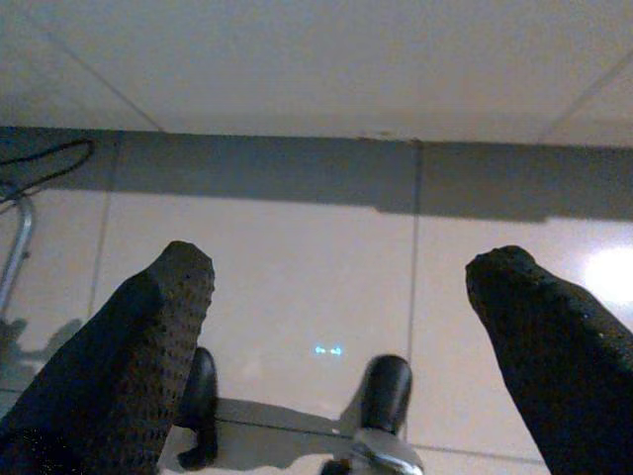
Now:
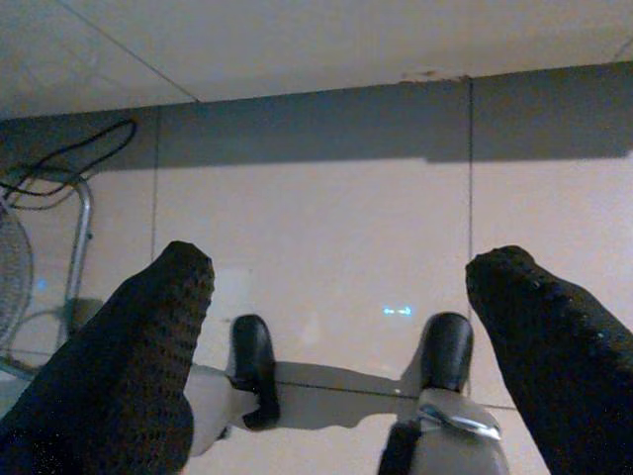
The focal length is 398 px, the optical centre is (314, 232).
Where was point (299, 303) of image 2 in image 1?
[244, 338]
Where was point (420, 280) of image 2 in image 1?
[364, 322]
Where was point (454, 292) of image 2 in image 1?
[396, 335]
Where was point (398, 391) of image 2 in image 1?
[335, 431]
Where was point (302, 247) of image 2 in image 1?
[252, 283]
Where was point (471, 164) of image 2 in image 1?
[417, 217]
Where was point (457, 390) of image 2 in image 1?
[392, 431]
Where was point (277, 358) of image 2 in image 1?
[219, 395]
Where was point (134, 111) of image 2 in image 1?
[92, 133]
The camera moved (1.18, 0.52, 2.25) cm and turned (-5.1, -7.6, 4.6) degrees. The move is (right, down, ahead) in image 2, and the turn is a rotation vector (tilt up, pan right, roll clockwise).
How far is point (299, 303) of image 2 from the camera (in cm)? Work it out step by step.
In image 1: (244, 338)
Lens distortion: small
Without the rotation = (244, 338) rotated by (5.1, 7.6, -4.6) degrees = (305, 303)
Disparity in x = 305 - 299 = 6 px, too small to triangulate
Depth by eye ≈ 68.1 cm
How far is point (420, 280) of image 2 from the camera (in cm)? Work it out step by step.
In image 1: (364, 322)
Lens distortion: small
Without the rotation = (364, 322) rotated by (5.1, 7.6, -4.6) degrees = (423, 281)
Disparity in x = 423 - 420 = 3 px, too small to triangulate
Depth by eye ≈ 62.7 cm
